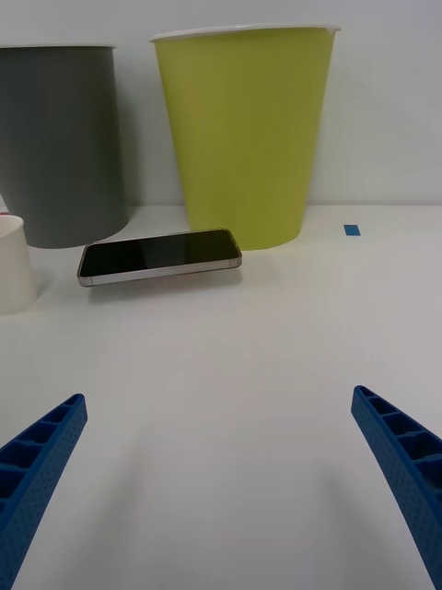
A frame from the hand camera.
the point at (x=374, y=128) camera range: 51.5 cm.
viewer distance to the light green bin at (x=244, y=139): 37.6 cm.
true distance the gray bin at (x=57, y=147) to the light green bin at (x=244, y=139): 21.9 cm.
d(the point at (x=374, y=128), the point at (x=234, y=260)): 33.2 cm.
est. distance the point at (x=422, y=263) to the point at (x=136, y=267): 31.5 cm.
